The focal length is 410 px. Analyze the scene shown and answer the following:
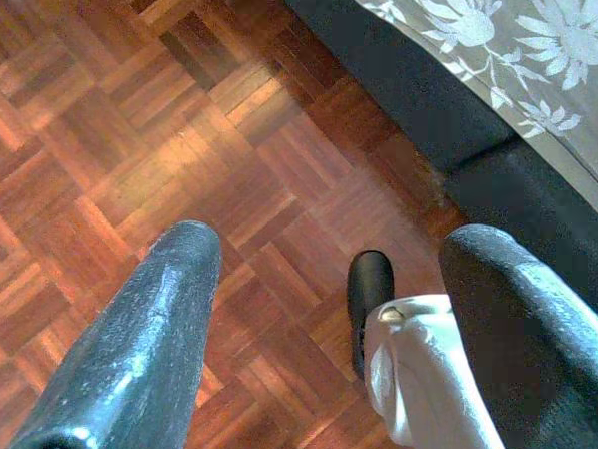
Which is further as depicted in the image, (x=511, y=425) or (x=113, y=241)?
(x=113, y=241)

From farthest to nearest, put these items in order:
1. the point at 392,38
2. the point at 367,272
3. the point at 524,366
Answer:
the point at 367,272
the point at 392,38
the point at 524,366

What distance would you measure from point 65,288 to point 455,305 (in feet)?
2.303

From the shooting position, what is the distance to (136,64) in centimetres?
69.1

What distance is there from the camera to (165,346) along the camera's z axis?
0.061m

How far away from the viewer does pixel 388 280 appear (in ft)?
2.078

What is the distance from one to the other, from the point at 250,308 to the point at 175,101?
1.213 feet

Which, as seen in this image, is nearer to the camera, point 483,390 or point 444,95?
point 483,390

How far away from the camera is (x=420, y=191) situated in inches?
25.76

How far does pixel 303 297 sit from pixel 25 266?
18.12 inches

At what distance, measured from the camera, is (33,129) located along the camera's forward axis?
2.259ft

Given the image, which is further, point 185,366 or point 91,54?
point 91,54

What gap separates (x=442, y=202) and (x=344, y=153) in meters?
0.179

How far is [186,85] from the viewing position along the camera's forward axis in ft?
2.248

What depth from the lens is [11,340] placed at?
0.648 metres

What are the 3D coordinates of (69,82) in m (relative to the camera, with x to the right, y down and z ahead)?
(-0.398, -0.246, 0.694)

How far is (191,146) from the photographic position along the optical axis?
26.55 inches

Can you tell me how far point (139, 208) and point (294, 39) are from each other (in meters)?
0.387

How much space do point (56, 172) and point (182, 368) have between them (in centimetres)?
73.3

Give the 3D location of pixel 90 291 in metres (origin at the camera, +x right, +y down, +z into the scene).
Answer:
(-0.339, 0.108, 0.654)

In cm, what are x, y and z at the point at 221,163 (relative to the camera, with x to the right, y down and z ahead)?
(-12.9, -10.1, 67.0)

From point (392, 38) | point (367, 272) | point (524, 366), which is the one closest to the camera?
point (524, 366)

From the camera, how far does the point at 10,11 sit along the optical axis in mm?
710
